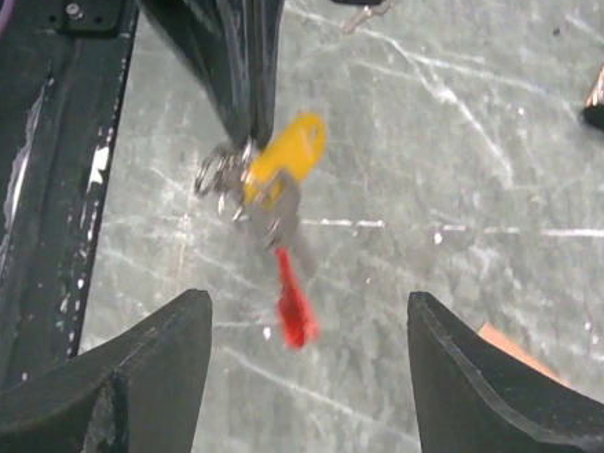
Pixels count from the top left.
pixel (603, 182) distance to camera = 447 mm.
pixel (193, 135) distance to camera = 482 mm.
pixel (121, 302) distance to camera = 441 mm.
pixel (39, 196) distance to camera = 469 mm.
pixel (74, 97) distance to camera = 497 mm.
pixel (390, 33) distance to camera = 501 mm.
